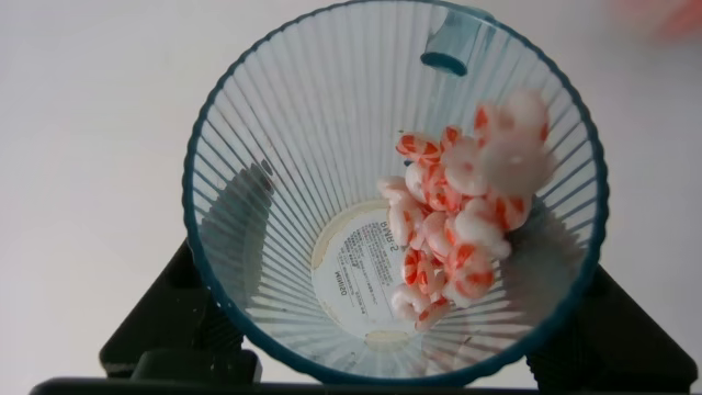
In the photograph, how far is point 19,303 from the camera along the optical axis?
31.0cm

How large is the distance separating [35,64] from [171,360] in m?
0.383

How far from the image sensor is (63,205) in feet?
1.009

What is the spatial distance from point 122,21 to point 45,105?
102 mm

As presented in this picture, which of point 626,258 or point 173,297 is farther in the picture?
point 626,258

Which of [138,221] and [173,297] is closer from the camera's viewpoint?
[173,297]

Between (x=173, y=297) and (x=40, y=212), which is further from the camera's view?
(x=40, y=212)

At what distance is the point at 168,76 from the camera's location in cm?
29.9

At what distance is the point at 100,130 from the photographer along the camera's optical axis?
30.5cm

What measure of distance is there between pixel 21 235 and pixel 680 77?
1.803 feet

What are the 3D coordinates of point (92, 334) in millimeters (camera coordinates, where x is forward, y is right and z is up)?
(301, -216, -118)

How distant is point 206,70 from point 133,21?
8.4 cm

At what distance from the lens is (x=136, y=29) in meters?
0.304

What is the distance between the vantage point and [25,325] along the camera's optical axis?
0.309 metres

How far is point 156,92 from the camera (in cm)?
29.9

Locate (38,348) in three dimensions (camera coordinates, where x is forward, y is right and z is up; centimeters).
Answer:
(30.7, -26.7, -13.3)

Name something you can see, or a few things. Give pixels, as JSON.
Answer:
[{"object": "cup", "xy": [274, 219]}, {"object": "solid", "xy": [466, 219]}]

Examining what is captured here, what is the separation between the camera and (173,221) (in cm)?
29.4
